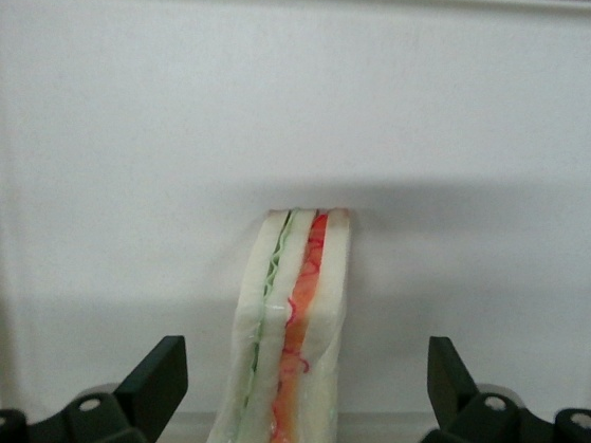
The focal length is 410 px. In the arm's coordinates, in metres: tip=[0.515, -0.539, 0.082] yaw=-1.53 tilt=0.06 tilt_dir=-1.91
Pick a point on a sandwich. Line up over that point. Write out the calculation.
Sandwich: pixel (289, 338)
Where the gripper would land: (311, 332)
Error right in the picture ≈ -0.010 m
Error up in the picture ≈ -0.002 m
Picture right, in the arm's axes = (cos(yaw), sin(yaw)) = (cos(-1.53), sin(-1.53)) = (0.041, -0.999)
Picture up, in the arm's axes = (-sin(yaw), cos(yaw)) = (0.999, 0.041)
Move = error right * picture right + error up * picture up = -0.010 * (0.041, -0.999) + (-0.002) * (0.999, 0.041) = (-0.002, 0.010) m
Goal = tip + move = (0.515, -0.539) + (-0.002, 0.010) = (0.513, -0.529) m
Length of the move = sqrt((-0.002)^2 + 0.010^2) = 0.010 m
Lined up already (within 0.02 m)? 0.010 < 0.02, so yes
